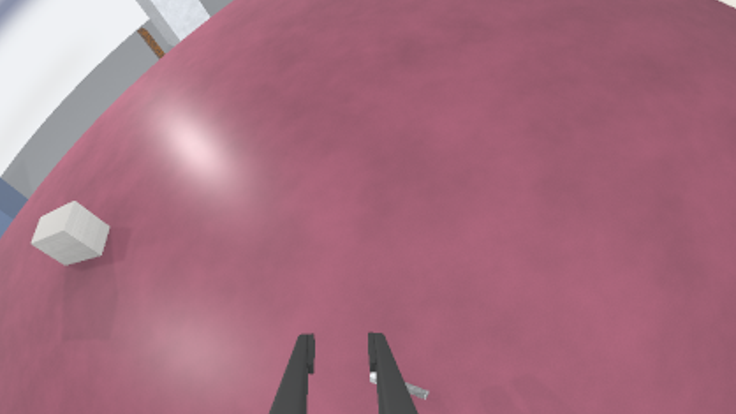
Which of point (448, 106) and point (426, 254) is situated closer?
point (426, 254)

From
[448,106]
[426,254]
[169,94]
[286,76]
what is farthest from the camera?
[169,94]

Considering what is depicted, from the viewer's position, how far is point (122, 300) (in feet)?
0.883

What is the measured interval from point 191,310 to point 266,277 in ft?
0.211

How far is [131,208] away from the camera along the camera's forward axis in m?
0.331

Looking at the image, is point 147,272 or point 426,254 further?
point 147,272

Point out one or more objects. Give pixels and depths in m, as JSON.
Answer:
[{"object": "block", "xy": [71, 235], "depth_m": 0.278}]

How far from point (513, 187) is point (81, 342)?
365 millimetres

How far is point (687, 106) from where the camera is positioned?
0.208 metres

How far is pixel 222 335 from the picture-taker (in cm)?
22.5

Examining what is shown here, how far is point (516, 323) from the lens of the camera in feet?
0.587

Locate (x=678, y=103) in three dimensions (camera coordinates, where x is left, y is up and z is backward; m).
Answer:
(-0.229, 0.076, -0.212)

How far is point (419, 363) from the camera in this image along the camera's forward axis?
0.600 ft

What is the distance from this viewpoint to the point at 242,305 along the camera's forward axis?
0.764 feet

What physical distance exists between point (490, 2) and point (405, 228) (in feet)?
0.859

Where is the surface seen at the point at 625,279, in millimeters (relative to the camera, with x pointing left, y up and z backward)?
(-137, -37, -170)

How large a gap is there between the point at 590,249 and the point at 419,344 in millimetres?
106

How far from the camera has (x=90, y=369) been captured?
24.0 centimetres
